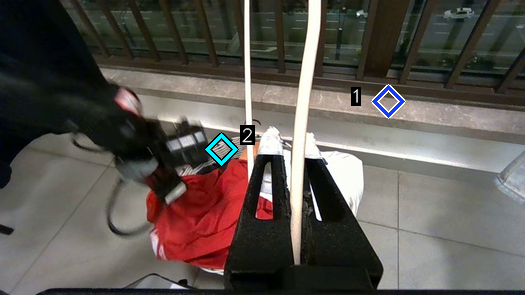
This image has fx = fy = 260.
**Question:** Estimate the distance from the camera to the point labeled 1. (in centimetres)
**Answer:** 82.3

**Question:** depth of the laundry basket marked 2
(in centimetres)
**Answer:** 74.2

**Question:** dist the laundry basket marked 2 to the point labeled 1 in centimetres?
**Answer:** 52.6

